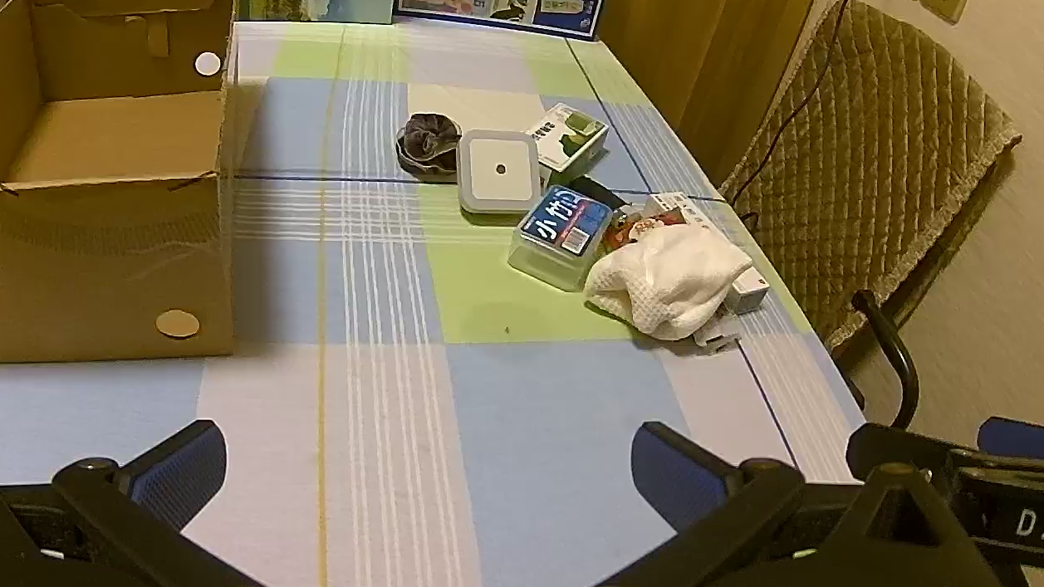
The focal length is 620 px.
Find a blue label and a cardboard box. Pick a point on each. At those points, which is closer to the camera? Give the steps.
Blue label: at (568, 219), depth ≈ 44.9 cm
Cardboard box: at (46, 207), depth ≈ 25.0 cm
Compare the depths: 25.0 < 44.9
Closer to the camera: cardboard box
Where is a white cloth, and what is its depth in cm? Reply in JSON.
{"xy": [664, 283], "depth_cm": 38.0}
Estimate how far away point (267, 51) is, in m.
0.65
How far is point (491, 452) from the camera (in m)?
0.33
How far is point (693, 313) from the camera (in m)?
0.39
